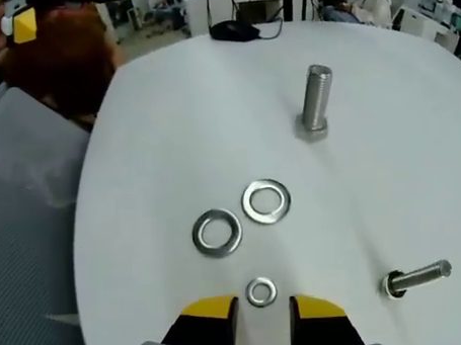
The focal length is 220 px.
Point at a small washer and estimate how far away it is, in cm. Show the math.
Pixel: (261, 292)
Opposite edges: (245, 292), (277, 292)
Size in pixels = 277 - 245 = 32 px
True size ≈ 2.0 cm
Distance from the camera = focal length · true size / size in pixels = 220 · 2.0 / 32 = 13.8 cm
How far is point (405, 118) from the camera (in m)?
0.200
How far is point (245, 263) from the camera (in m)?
0.139
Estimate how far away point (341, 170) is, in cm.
16.8
